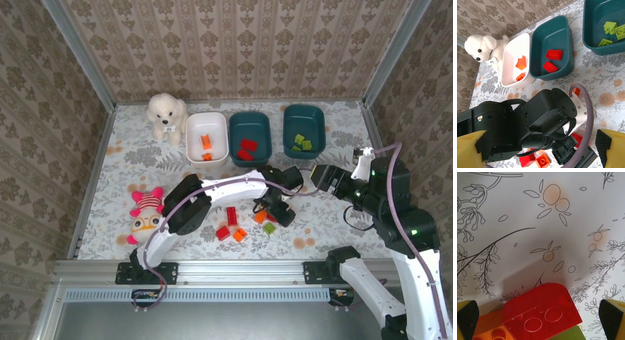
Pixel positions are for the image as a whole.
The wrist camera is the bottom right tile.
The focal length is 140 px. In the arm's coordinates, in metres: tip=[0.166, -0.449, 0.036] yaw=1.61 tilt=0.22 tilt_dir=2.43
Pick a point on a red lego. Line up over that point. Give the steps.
Red lego: pixel (541, 309)
Spot straight below the gripper: (538, 306)
Error right in the picture ~ 0.001 m
Error up in the picture ~ 0.001 m
Picture right, in the arm's axes = (cos(yaw), sin(yaw)) = (cos(1.61), sin(1.61)) = (-0.039, 0.999)
Picture up, in the arm's axes = (-sin(yaw), cos(yaw)) = (-0.999, -0.039)
Move = error right * picture right + error up * picture up = 0.001 * (-0.039, 0.999) + 0.001 * (-0.999, -0.039) = (-0.001, 0.001) m
New position = tip + move = (0.166, -0.449) + (-0.001, 0.001) = (0.165, -0.448) m
Length of the move = sqrt((-0.001)**2 + 0.001**2) = 0.001 m
Lined up before the move (within 0.02 m)? 0.001 < 0.02, so yes
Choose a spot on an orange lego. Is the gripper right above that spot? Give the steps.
Orange lego: pixel (490, 334)
Spot straight below the gripper: (538, 306)
Error right in the picture ~ -0.035 m
Error up in the picture ~ -0.018 m
Picture right, in the arm's axes = (cos(yaw), sin(yaw)) = (cos(1.61), sin(1.61)) = (-0.039, 0.999)
Picture up, in the arm's axes = (-sin(yaw), cos(yaw)) = (-0.999, -0.039)
Move = error right * picture right + error up * picture up = -0.035 * (-0.039, 0.999) + (-0.018) * (-0.999, -0.039) = (0.019, -0.034) m
New position = tip + move = (0.166, -0.449) + (0.019, -0.034) = (0.185, -0.483) m
Length of the move = sqrt(0.019**2 + (-0.034)**2) = 0.039 m
Lined up (within 0.02 m)? 0.039 >= 0.02, so no
